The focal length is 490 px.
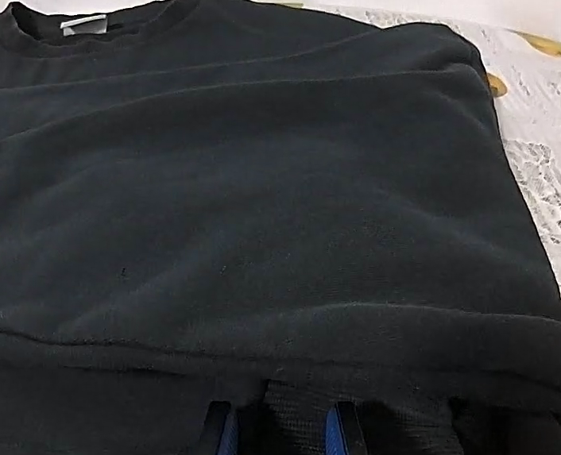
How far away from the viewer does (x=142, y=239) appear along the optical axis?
0.156 m

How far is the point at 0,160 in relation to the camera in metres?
0.191

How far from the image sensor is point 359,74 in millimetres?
242

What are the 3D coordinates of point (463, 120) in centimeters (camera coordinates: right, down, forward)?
(7.9, -4.8, 20.4)

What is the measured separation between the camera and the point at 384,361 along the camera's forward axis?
0.113 metres

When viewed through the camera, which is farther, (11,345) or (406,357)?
(11,345)

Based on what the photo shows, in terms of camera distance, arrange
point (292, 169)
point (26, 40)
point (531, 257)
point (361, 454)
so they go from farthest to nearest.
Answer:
point (26, 40) → point (292, 169) → point (531, 257) → point (361, 454)

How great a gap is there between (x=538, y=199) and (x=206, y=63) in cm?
19.2

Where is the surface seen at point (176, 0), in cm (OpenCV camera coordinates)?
(-7.6, -17.1, 33.8)

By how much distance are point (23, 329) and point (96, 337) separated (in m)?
0.027

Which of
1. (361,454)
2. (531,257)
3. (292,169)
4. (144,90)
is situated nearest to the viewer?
(361,454)

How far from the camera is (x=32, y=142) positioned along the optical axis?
0.195 metres

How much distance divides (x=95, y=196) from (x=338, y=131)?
0.098m

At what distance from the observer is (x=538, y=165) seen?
23.4cm

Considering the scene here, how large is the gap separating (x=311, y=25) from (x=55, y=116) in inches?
7.01

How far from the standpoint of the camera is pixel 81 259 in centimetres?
15.2

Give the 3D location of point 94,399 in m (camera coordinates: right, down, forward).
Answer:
(-0.055, 0.050, 0.134)

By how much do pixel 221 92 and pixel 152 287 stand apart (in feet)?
0.341

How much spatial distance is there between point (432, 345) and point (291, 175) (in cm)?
8.7

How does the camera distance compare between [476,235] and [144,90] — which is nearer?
[476,235]

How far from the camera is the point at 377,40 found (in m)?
0.272

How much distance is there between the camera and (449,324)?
4.39 inches

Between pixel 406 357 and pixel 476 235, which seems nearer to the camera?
pixel 406 357
